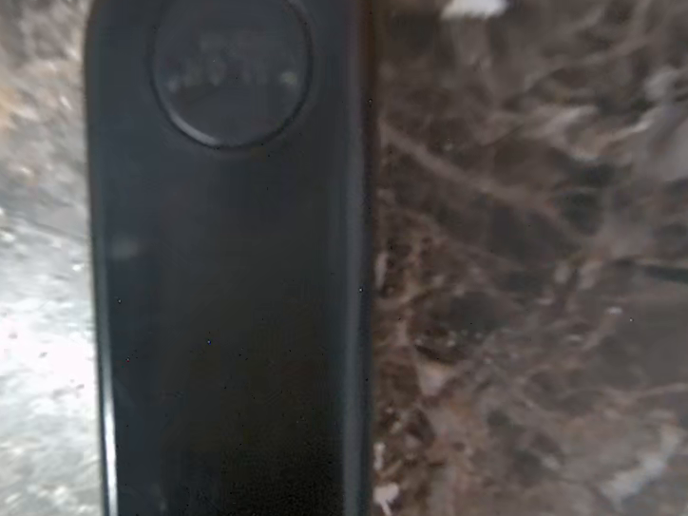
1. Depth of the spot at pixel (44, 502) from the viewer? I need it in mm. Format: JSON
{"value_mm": 113}
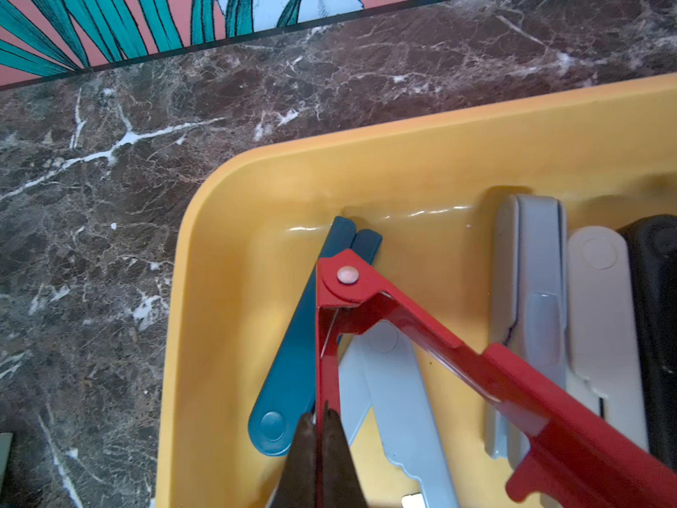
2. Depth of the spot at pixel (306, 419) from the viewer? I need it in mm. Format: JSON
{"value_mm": 83}
